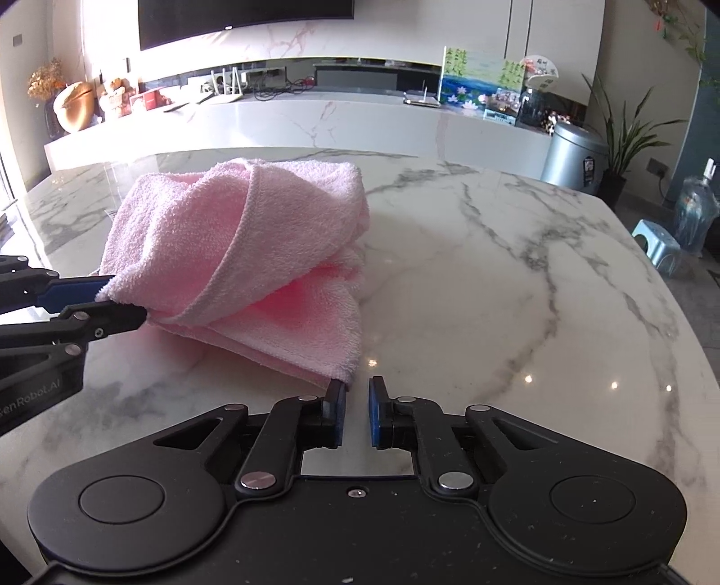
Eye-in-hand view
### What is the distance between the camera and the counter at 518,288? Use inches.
10.1 in

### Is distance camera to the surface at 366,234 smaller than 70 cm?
yep

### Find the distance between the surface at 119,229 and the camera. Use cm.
19.1 cm

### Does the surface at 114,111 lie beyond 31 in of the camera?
yep

